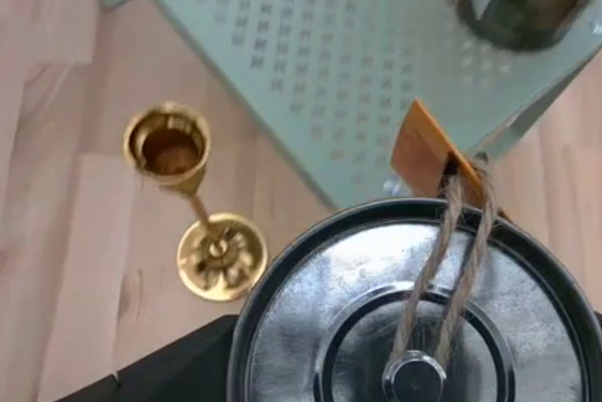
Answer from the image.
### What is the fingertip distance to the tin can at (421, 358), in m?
0.016 metres.

